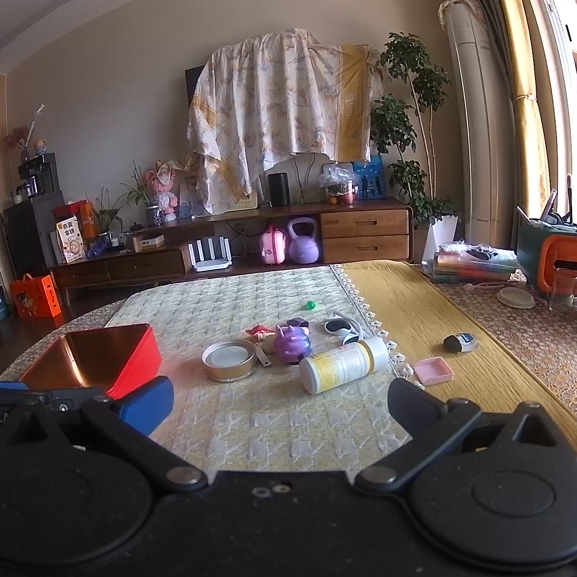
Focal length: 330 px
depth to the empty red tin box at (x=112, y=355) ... 49.4 cm.
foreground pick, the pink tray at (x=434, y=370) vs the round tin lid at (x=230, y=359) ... The pink tray.
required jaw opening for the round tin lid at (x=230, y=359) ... 7.5 cm.
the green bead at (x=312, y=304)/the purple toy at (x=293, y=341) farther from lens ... The green bead.
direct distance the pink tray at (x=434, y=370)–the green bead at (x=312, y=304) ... 27.0 cm.
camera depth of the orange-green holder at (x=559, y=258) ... 47.2 cm.
